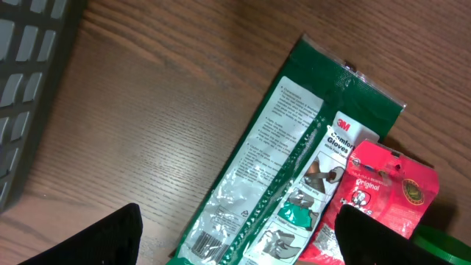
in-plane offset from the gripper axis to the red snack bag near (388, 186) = 0.16 meters to the right; 0.09 meters down
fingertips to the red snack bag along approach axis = 0.13 meters
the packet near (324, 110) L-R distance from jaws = 0.09 meters to the right
